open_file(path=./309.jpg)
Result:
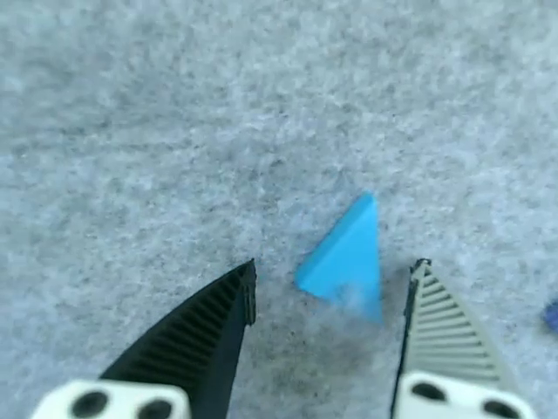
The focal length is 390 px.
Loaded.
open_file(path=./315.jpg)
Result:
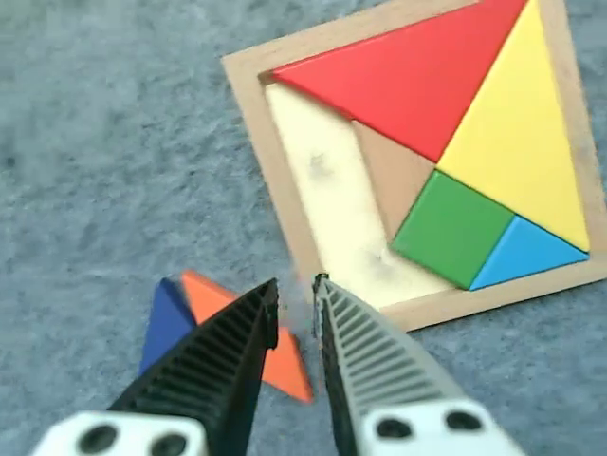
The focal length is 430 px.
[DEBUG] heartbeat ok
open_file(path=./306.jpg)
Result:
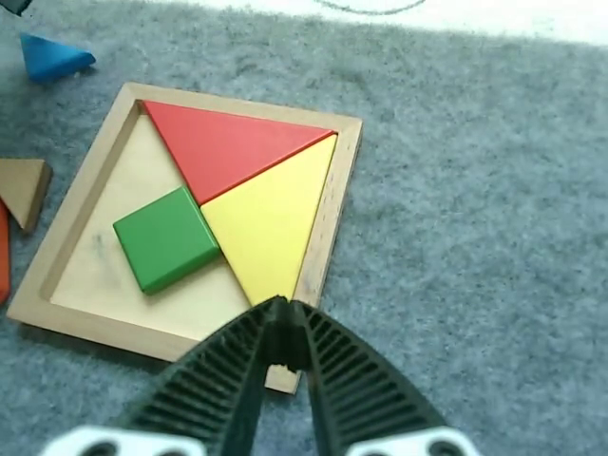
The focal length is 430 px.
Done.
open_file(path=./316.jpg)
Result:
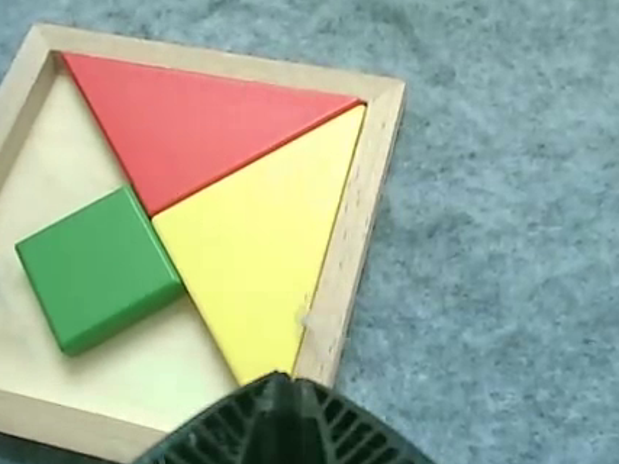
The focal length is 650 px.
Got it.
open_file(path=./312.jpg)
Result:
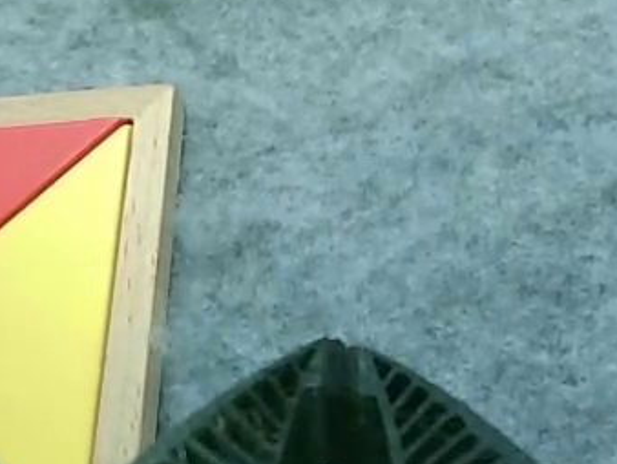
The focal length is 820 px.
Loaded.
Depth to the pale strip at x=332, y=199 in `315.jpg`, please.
About 16.9 cm from the camera.
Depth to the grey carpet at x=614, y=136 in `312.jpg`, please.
18.2 cm.
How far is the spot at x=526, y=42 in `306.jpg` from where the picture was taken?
It's about 21.3 cm away.
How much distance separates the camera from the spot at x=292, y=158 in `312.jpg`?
19.6 cm from the camera.
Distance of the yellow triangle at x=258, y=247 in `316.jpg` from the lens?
About 17.1 cm from the camera.
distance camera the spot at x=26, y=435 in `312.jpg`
Somewhere near 17.3 cm.
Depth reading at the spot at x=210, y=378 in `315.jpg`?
Somewhere near 9.0 cm.
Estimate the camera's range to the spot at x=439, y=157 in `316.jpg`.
The depth is 18.6 cm.
